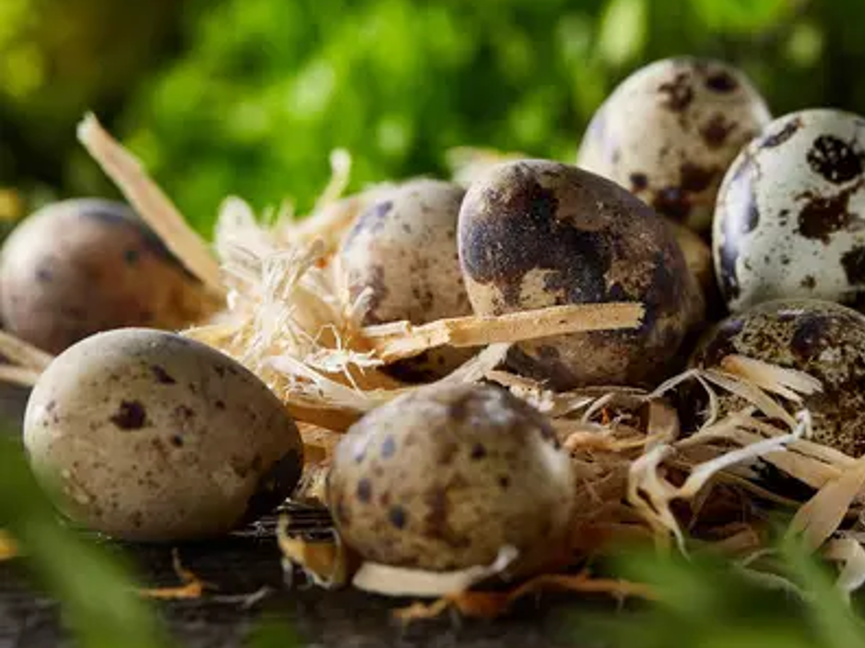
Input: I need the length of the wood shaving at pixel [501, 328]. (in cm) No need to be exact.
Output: 3 cm
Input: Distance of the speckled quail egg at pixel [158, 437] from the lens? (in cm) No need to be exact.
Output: 28 cm
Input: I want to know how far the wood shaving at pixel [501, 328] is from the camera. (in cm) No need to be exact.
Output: 30 cm
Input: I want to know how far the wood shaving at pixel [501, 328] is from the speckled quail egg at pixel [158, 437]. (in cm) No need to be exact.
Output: 4 cm
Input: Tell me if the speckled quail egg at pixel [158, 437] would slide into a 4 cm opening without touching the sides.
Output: yes
